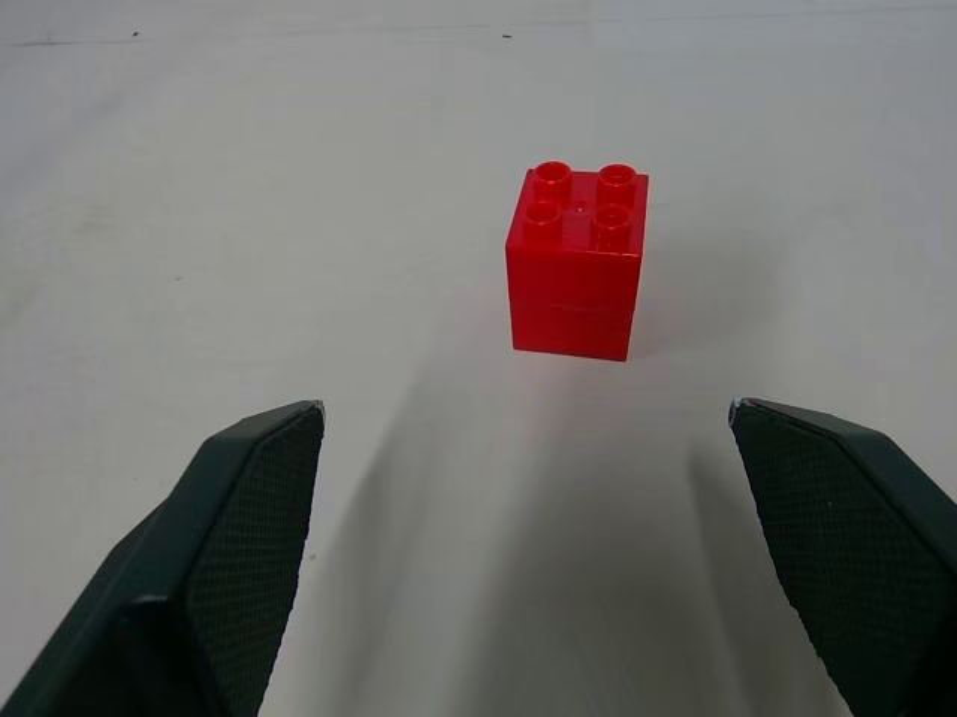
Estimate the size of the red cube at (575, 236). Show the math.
Actual span: about 4.2 cm
Opposite edges: (562, 355), (583, 171)
Span in the image = sqrt((583 - 562)^2 + (355 - 171)^2) = 185 px
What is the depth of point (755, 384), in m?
0.13
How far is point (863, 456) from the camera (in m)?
0.07
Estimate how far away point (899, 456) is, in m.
0.07
